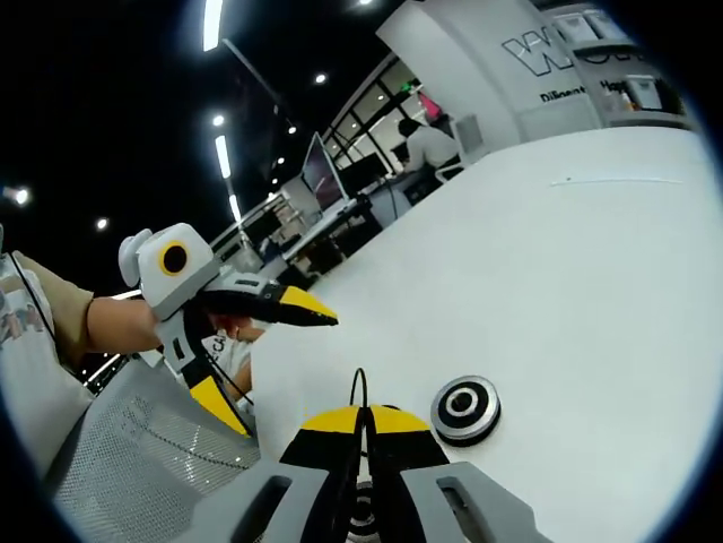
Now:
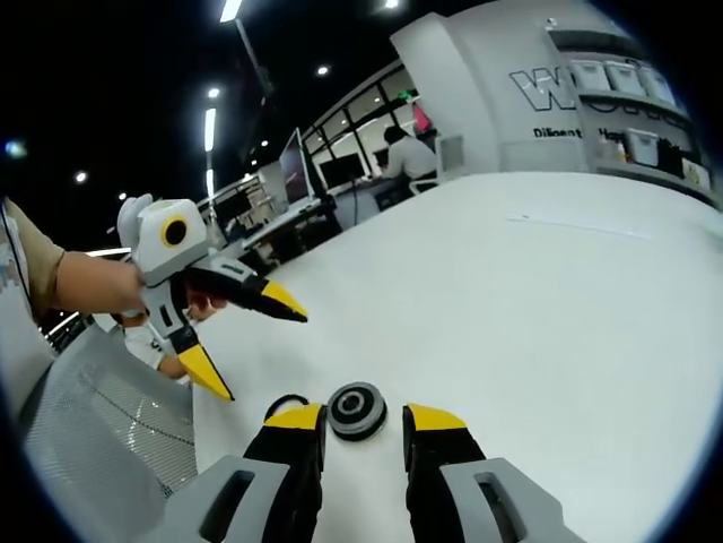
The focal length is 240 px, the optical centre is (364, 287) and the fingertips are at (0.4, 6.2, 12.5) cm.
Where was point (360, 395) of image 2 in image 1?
[474, 393]
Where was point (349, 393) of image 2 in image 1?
[456, 391]
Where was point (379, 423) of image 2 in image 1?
[493, 424]
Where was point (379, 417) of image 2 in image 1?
[494, 418]
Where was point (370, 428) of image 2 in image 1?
[485, 430]
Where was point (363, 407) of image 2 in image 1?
[476, 408]
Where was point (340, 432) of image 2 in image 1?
[450, 438]
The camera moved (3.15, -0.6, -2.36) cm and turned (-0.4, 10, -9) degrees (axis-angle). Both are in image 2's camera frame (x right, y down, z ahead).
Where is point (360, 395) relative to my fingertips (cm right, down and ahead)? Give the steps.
Match in image 1: (474, 393)
Lens distortion: too large to triangulate
Depth by eye ≈ 15.4 cm
Right of the camera ≈ -0.2 cm
Down from the camera ≈ 7.5 cm
From the fingertips = (right, down, depth) − fingertips = (-0.2, 7.5, 15.4) − (0.4, 6.2, 12.5) = (-0.6, 1.3, 2.9) cm
Between the fingers? no
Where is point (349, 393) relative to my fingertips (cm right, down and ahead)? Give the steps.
Match in image 1: (456, 391)
Lens distortion: too large to triangulate
Depth by eye ≈ 15.9 cm
Right of the camera ≈ -1.1 cm
Down from the camera ≈ 7.5 cm
From the fingertips = (right, down, depth) − fingertips = (-1.1, 7.5, 15.9) − (0.4, 6.2, 12.5) = (-1.5, 1.3, 3.4) cm
Between the fingers? no
